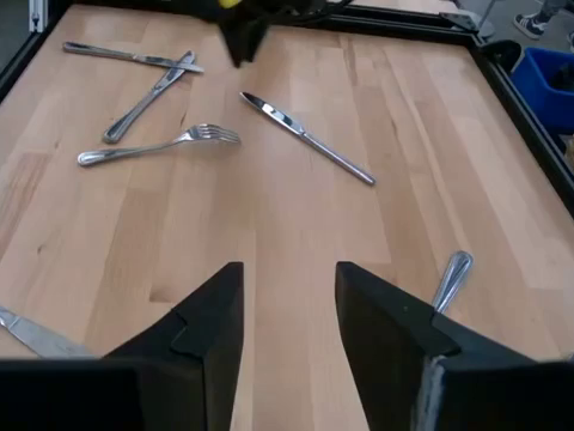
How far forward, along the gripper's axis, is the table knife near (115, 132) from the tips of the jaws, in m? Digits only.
0.379
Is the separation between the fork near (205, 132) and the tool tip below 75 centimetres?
yep
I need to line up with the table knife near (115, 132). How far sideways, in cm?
18.1 to the left
